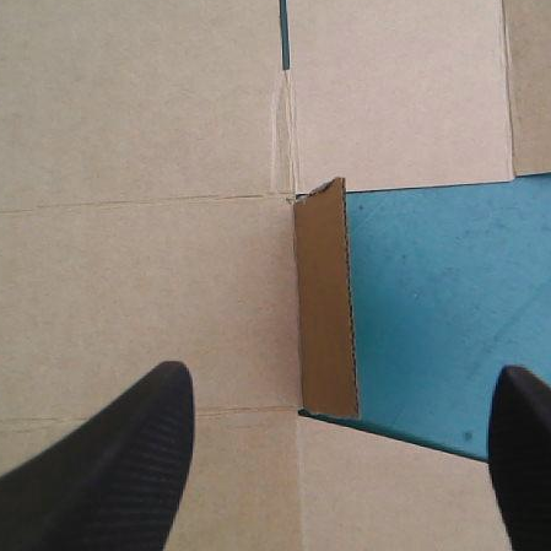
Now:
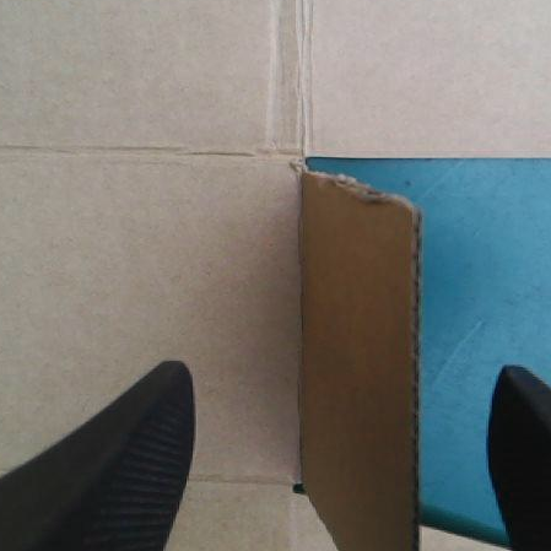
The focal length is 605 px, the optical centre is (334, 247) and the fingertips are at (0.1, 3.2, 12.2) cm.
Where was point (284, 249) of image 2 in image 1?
[285, 252]
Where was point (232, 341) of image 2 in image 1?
[254, 315]
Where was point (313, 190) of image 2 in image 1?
[300, 208]
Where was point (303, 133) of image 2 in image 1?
[294, 180]
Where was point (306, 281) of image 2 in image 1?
[299, 268]
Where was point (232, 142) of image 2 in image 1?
[251, 189]
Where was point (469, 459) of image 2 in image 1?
[417, 391]
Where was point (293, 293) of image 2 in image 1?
[292, 279]
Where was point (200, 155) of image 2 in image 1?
[231, 198]
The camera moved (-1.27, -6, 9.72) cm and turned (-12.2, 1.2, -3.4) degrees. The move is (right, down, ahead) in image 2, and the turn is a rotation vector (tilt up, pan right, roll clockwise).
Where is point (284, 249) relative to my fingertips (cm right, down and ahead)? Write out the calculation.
In image 1: (285, 252)
Lens distortion: small
With the camera's turn undone = (285, 252) rotated by (12.2, -1.2, 3.4) degrees = (275, 118)
Parallax in y = 118 − 249 = -131 px
Pixels from centre = 118 − 247 = -129 px
Depth = (focal length × move down − pixels from centre × move ahead) / parallax = (605 × (-6) − (-129) × 9.72) / (-131) = (-3630 − (-1253.88)) / (-131) = -2376.12 / (-131) = 18.1 cm
Right of the camera = (x − centre x) × depth / focal length = (284 − 334) × 18.1 / 605 = -1.5 cm
Down from the camera = (y − centre y) × depth / focal length = (249 − 247) × 18.1 / 605 = 0.1 cm
Offset = (right, down, depth) − fingertips = (-1.5, 0.1, 18.1) − (0.1, 3.2, 12.2) = (-1.6, -3.1, 5.9) cm
Between the fingers? no
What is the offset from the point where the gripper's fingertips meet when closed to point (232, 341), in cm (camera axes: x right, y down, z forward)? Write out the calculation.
In image 1: (254, 315)
Lens distortion: small
With the camera's turn undone = (254, 315) rotated by (12.2, -1.2, 3.4) degrees = (241, 180)
Parallax in y = 180 − 341 = -161 px
Pixels from centre = 180 − 247 = -67 px
Depth = (focal length × move down − pixels from centre × move ahead) / parallax = (605 × (-6) − (-67) × 9.72) / (-161) = (-3630 − (-651.24)) / (-161) = -2978.76 / (-161) = 18.5 cm
Right of the camera = (x − centre x) × depth / focal length = (232 − 334) × 18.5 / 605 = -3.1 cm
Down from the camera = (y − centre y) × depth / focal length = (341 − 247) × 18.5 / 605 = 2.9 cm
Offset = (right, down, depth) − fingertips = (-3.1, 2.9, 18.5) − (0.1, 3.2, 12.2) = (-3.2, -0.3, 6.3) cm
Between the fingers? no
